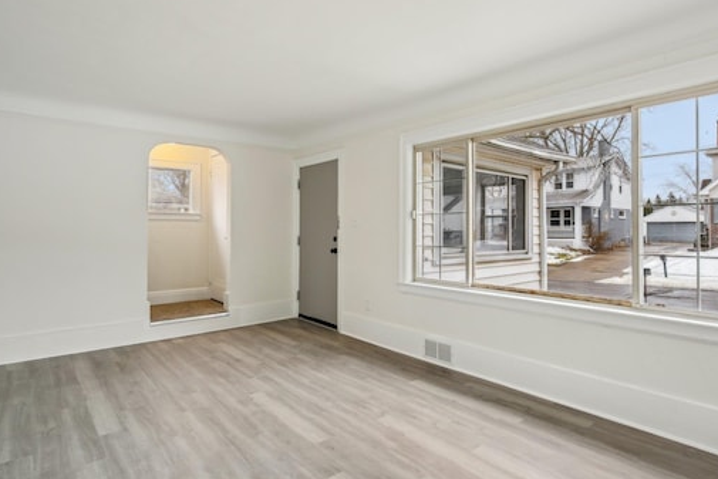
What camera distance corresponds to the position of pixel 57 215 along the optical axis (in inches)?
160

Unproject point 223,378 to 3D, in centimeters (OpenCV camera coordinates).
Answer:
(-110, 113, 348)

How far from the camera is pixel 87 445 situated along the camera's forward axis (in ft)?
8.14

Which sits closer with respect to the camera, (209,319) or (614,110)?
(614,110)

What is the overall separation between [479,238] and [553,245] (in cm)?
73

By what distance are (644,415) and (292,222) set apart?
4.29m

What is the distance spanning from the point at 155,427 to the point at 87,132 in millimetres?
3043

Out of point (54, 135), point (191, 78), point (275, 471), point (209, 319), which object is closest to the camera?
point (275, 471)

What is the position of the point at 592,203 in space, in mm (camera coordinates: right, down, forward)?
(1930, -299, 3368)

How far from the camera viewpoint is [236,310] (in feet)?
17.0

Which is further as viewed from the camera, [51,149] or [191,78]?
[51,149]

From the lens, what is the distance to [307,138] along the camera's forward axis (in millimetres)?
5283

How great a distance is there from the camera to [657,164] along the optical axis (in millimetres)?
2517

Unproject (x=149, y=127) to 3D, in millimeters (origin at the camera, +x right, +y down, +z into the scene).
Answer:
(-2242, -1215, 4441)

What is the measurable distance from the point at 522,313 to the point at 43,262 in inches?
170

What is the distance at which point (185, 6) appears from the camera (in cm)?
219

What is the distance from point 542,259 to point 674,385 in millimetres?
2080

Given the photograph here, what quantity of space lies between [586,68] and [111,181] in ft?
14.5

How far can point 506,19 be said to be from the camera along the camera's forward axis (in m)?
2.29

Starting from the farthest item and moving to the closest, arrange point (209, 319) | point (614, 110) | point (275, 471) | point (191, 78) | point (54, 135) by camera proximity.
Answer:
point (209, 319)
point (54, 135)
point (191, 78)
point (614, 110)
point (275, 471)

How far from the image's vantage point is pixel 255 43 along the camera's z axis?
2.63 m

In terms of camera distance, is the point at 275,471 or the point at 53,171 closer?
the point at 275,471

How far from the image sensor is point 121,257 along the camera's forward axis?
4.38 meters
